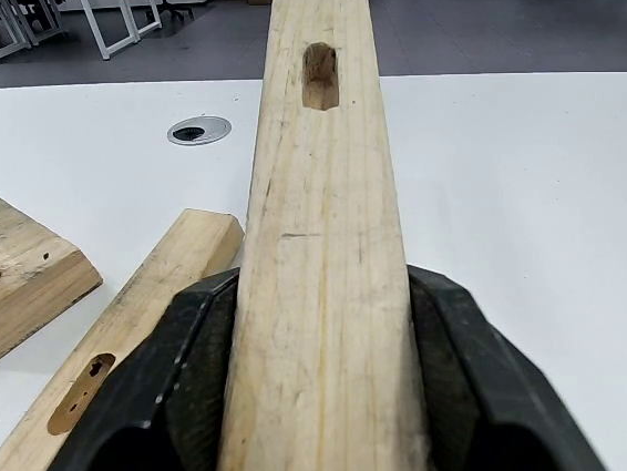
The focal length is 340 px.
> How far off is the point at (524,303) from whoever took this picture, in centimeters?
The depth is 17 centimeters.
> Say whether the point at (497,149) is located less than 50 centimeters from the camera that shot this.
Yes.
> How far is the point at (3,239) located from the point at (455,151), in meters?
They're about 0.30 meters apart.
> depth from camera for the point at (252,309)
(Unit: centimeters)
Estimated at 8 centimeters.
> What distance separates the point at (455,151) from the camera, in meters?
Around 0.28 meters.
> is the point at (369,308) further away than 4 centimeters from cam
Yes.
